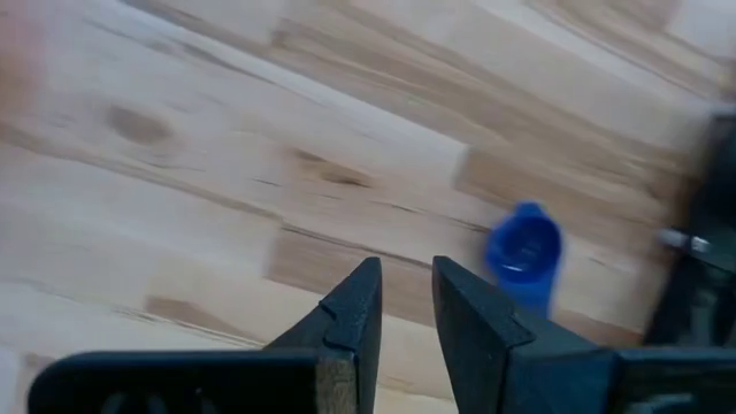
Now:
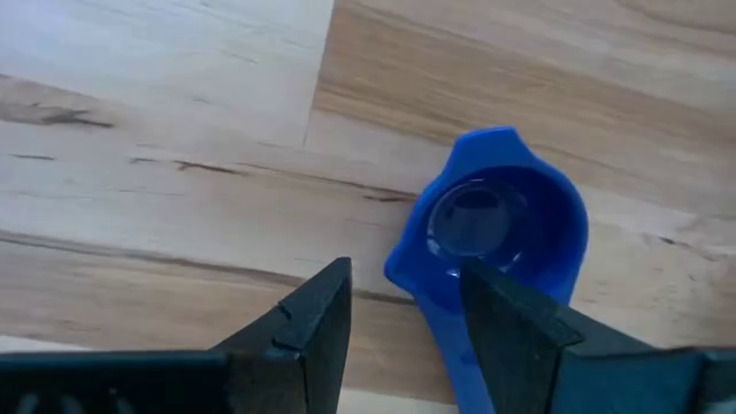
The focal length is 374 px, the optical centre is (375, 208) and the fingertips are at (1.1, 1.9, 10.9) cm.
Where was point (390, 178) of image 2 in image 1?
[479, 220]
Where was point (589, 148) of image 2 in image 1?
[569, 216]
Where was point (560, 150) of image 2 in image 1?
[559, 216]
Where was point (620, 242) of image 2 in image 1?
[580, 260]
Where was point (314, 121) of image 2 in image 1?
[451, 193]
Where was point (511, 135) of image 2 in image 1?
[534, 205]
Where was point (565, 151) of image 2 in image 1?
[561, 216]
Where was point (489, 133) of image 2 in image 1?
[525, 204]
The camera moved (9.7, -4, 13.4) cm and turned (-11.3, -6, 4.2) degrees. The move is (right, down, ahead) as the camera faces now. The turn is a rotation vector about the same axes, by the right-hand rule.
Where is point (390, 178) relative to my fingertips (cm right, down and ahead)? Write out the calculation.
In image 1: (479, 220)
Lens distortion: small
With the camera's turn undone = (479, 220) rotated by (11.3, 6, -4.2) degrees = (523, 135)
Shift in x = 523 - 390 = 133 px
Pixels from centre = 523 - 375 = 148 px
Depth = (focal length × move right - pixels from centre × move ahead) / shift = (374 × 9.7 - 148 × 13.4) / 133 = (3627.8 - 1983.2) / 133 = 1644.6 / 133 = 12.4 cm
Right of the camera = (x - centre x) × depth / focal length = (390 - 375) × 12.4 / 374 = 0.5 cm
Down from the camera = (y - centre y) × depth / focal length = (178 - 208) × 12.4 / 374 = -1.0 cm
From the fingertips = (right, down, depth) - fingertips = (0.5, -1.0, 12.4) - (1.1, 1.9, 10.9) = (-0.6, -2.9, 1.5) cm
Between the fingers? no
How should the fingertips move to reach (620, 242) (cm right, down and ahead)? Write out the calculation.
In image 1: (580, 260)
Lens distortion: small
With the camera's turn undone = (580, 260) rotated by (11.3, 6, -4.2) degrees = (634, 169)
Shift in y = 169 - 242 = -73 px
Pixels from centre = 169 - 208 = -39 px
Depth = (focal length × move down - pixels from centre × move ahead) / shift = (374 × (-4) - (-39) × 13.4) / (-73) = (-1496 - (-522.6)) / (-73) = -973.4 / (-73) = 13.3 cm
Right of the camera = (x - centre x) × depth / focal length = (620 - 375) × 13.3 / 374 = 8.7 cm
Down from the camera = (y - centre y) × depth / focal length = (242 - 208) × 13.3 / 374 = 1.2 cm
From the fingertips = (right, down, depth) - fingertips = (8.7, 1.2, 13.3) - (1.1, 1.9, 10.9) = (7.6, -0.7, 2.4) cm
Between the fingers? no
